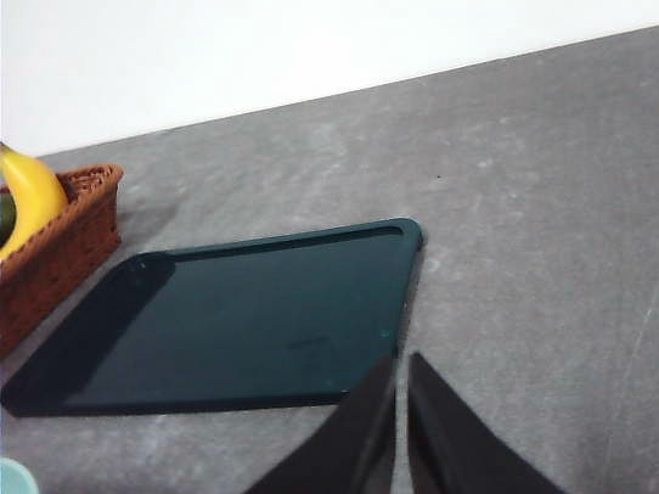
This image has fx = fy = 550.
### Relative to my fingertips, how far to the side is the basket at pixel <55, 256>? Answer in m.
0.272 m to the left

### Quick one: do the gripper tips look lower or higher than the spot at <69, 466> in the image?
Higher

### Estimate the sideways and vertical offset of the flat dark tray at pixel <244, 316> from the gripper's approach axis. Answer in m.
0.102 m to the left, then 0.107 m down

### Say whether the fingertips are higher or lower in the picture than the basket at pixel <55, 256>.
Lower

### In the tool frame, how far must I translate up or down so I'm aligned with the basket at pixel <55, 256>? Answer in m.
0.097 m down

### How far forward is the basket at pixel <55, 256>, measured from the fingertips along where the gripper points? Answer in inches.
Approx. 11.8 in

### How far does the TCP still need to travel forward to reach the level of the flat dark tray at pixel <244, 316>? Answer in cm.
Approx. 21.7 cm

